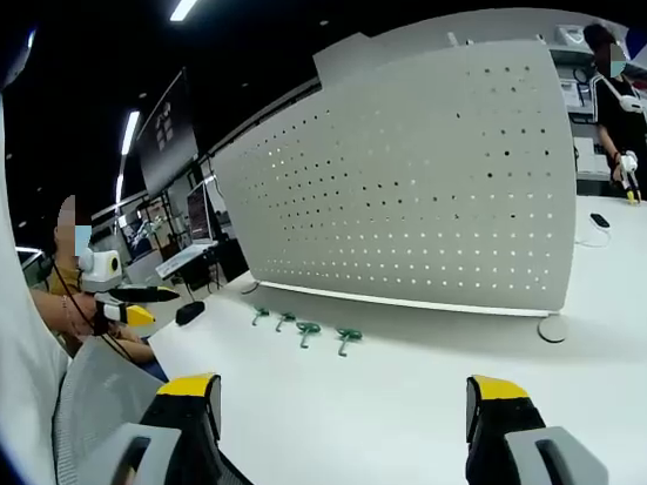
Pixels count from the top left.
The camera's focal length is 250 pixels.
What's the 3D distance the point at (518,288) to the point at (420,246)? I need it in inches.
6.3 inches
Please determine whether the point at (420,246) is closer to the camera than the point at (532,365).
no
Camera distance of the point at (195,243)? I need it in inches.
42.5 inches
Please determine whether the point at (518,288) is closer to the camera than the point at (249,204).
yes
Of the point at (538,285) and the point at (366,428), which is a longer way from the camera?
the point at (538,285)
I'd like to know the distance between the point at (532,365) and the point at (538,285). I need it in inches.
4.4 inches
